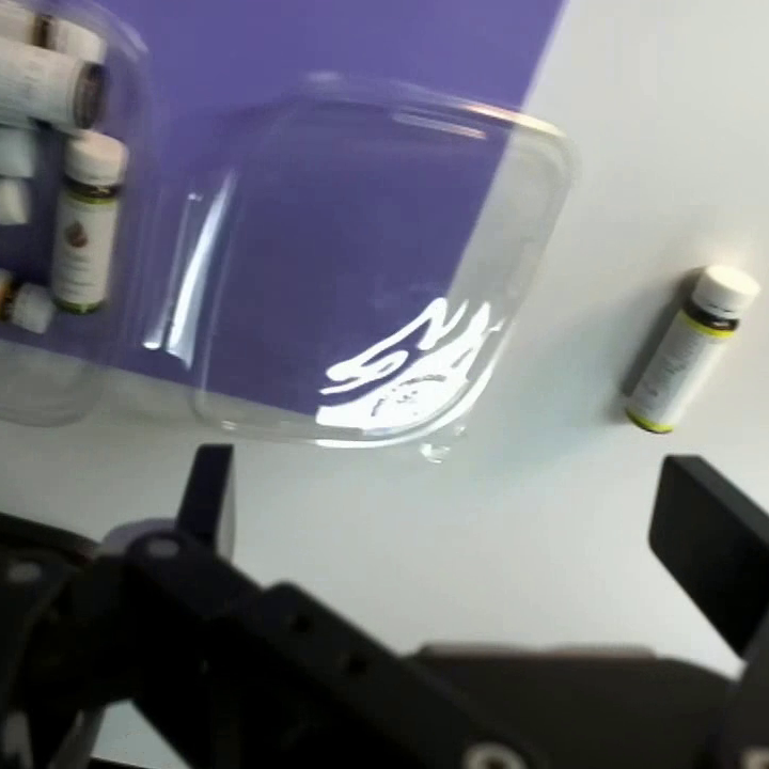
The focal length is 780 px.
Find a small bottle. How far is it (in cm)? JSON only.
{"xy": [704, 327], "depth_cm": 33.7}
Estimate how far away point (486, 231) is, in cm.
33.5
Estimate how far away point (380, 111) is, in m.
0.307
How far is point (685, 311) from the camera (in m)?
0.341
